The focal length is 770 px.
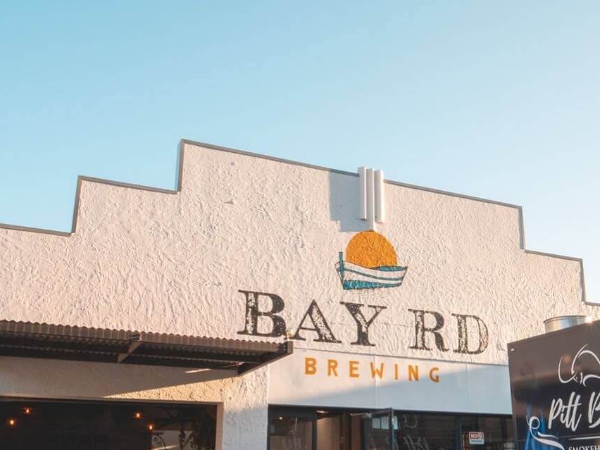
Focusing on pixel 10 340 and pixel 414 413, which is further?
pixel 414 413

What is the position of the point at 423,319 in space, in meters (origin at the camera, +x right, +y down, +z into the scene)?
(2.37, 1.82, 14.64)

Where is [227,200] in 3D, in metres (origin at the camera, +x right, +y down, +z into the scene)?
(-1.28, -0.42, 13.65)

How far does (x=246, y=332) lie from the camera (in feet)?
42.8

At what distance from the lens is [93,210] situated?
1258 cm

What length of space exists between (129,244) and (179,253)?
2.74 ft

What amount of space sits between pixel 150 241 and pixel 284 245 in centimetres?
244

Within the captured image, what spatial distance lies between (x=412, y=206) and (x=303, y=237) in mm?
2515

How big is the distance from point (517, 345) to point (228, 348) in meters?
3.95

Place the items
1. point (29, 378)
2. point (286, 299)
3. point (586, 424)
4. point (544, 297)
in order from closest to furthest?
point (586, 424)
point (29, 378)
point (286, 299)
point (544, 297)

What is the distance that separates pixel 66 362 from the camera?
38.0ft

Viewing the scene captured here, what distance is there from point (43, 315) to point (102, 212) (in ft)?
6.34

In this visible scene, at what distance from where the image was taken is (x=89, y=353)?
11052mm

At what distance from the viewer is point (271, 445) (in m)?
12.8

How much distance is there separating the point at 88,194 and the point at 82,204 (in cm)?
21

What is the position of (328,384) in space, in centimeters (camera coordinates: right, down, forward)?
(50, 278, 1334)

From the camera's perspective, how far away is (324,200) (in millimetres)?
14475

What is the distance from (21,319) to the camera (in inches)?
458

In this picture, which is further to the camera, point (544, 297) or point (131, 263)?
point (544, 297)

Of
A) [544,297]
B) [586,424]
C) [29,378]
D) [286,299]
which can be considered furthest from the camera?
[544,297]

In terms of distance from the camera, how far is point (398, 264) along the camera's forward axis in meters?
14.7

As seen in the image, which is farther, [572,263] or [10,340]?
[572,263]

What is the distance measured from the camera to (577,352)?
9.08 meters
